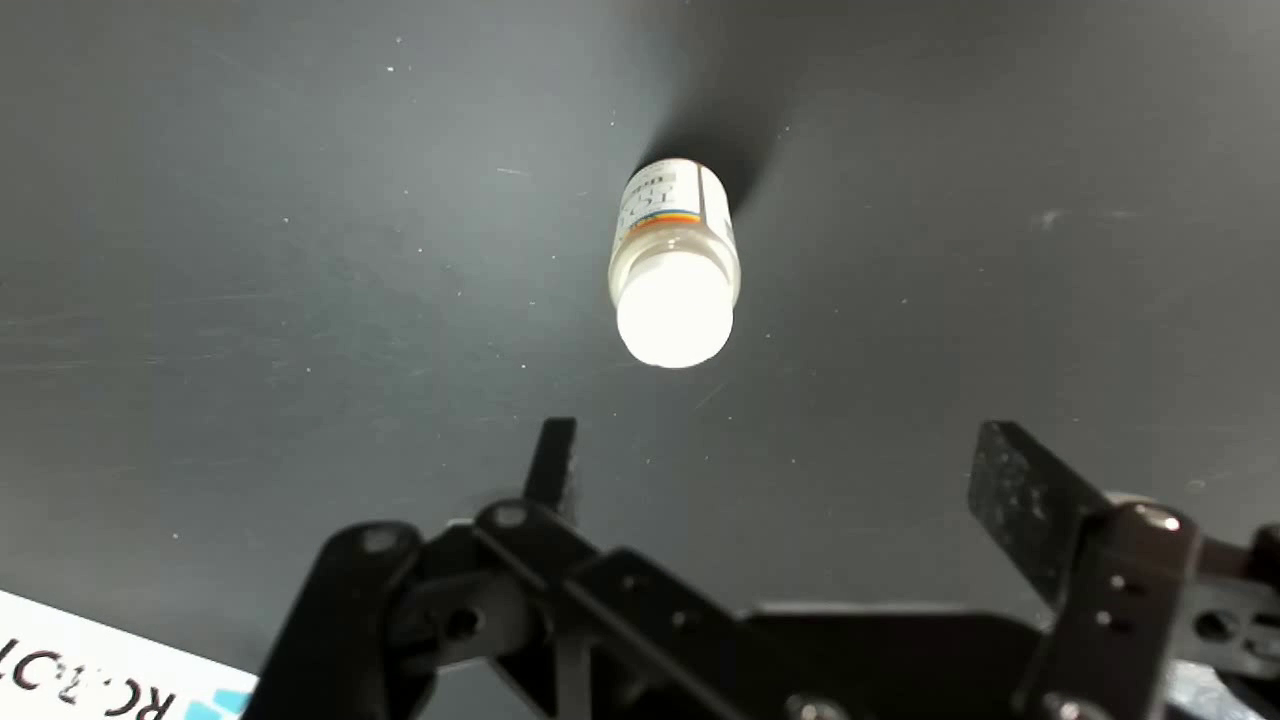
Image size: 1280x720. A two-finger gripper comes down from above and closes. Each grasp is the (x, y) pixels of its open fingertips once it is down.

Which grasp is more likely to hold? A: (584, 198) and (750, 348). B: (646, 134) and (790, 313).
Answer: A

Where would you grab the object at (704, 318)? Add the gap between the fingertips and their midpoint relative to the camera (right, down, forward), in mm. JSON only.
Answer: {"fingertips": [[582, 273], [768, 273]], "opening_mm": 70, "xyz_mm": [12, -34, 278]}

